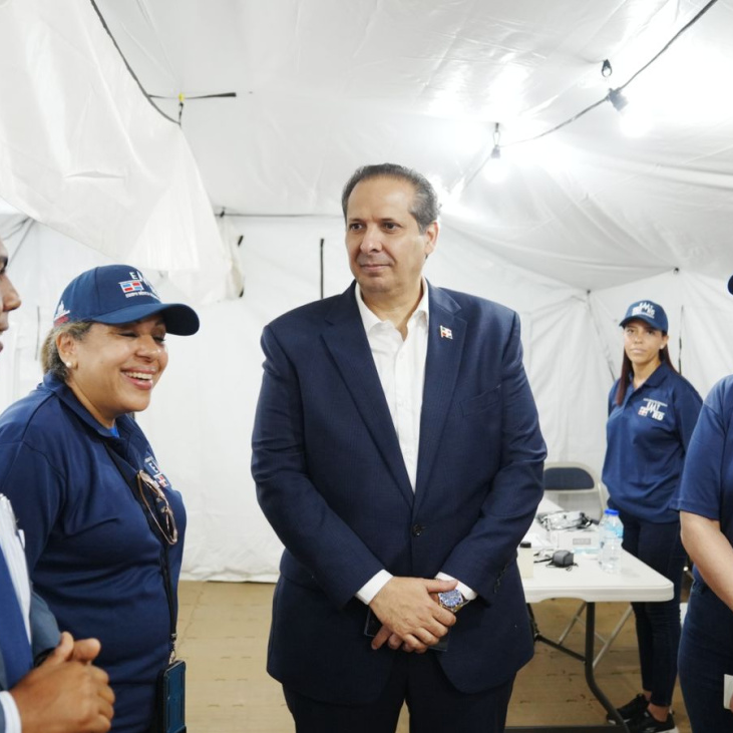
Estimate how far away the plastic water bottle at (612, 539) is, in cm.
301.4
